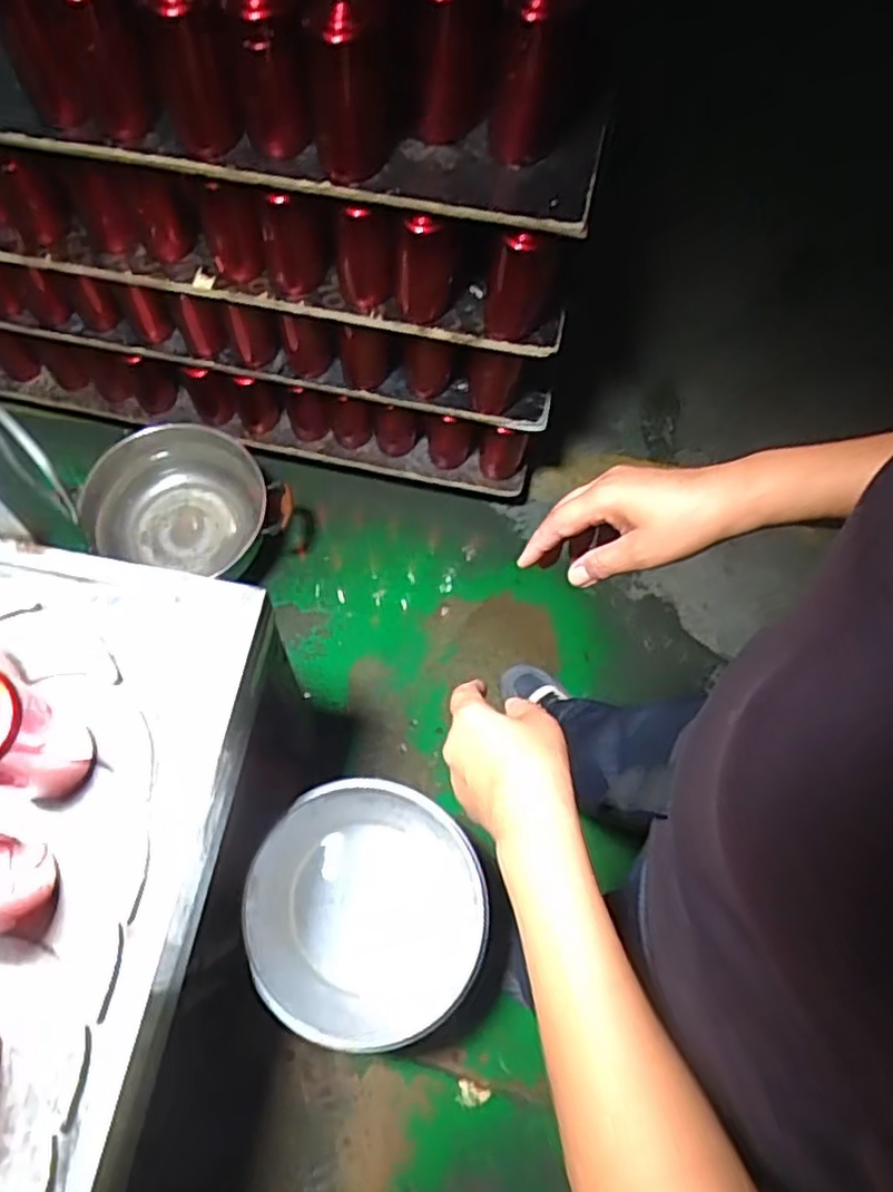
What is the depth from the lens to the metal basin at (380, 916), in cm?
122.5
